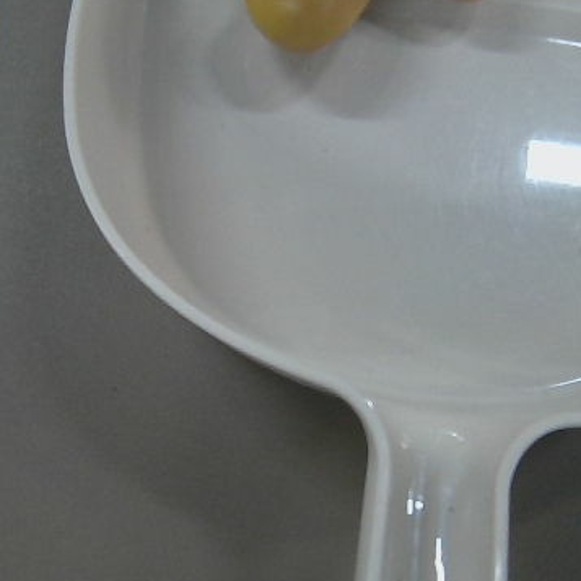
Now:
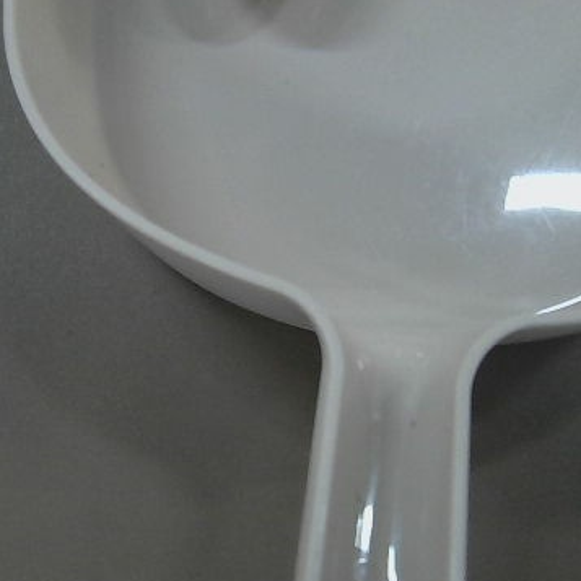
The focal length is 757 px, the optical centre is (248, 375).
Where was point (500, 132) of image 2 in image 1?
[531, 205]
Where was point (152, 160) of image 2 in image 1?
[194, 225]
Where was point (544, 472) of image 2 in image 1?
[565, 537]
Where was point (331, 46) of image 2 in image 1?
[369, 116]
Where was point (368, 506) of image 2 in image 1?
out of view
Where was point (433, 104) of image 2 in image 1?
[467, 176]
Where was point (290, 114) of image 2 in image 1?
[328, 183]
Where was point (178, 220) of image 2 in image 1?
[219, 285]
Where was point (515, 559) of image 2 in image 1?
out of view
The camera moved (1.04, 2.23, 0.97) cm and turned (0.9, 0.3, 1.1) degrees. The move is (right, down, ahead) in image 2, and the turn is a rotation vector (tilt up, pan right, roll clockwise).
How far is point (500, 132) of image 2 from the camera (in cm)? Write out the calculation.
Same point in image 1: (531, 205)
Lens distortion: small
Corrected for the turn = (531, 205) rotated by (-0.9, -0.3, -1.1) degrees = (522, 212)
Disparity in y = 212 - 132 = 80 px
Pixels from centre = 212 - 375 = -163 px
Depth = (focal length * move down - pixels from centre * move ahead) / disparity = (757 * 2.23 - (-163) * 0.97) / 80 = (1688.11 - (-158.11)) / 80 = 1846.22 / 80 = 23.1 cm
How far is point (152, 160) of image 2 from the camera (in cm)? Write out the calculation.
Same point in image 1: (194, 225)
Lens distortion: small
Corrected for the turn = (194, 225) rotated by (-0.9, -0.3, -1.1) degrees = (187, 238)
Disparity in y = 238 - 160 = 78 px
Pixels from centre = 238 - 375 = -137 px
Depth = (focal length * move down - pixels from centre * move ahead) / disparity = (757 * 2.23 - (-137) * 0.97) / 78 = (1688.11 - (-132.89)) / 78 = 1821 / 78 = 23.3 cm
